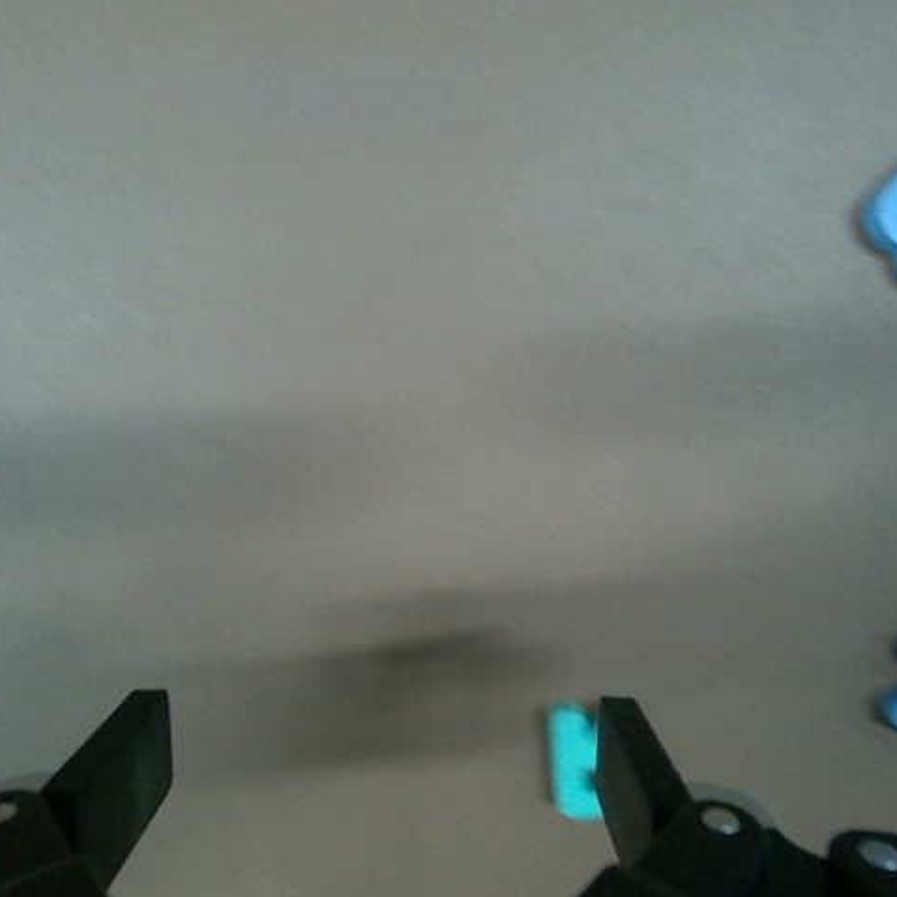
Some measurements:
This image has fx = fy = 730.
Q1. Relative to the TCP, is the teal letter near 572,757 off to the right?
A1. Yes.

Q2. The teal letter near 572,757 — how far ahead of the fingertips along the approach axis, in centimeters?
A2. It's 4.0 cm.

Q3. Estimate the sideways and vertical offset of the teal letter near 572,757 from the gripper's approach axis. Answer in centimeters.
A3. It's 5.1 cm right and 2.7 cm down.

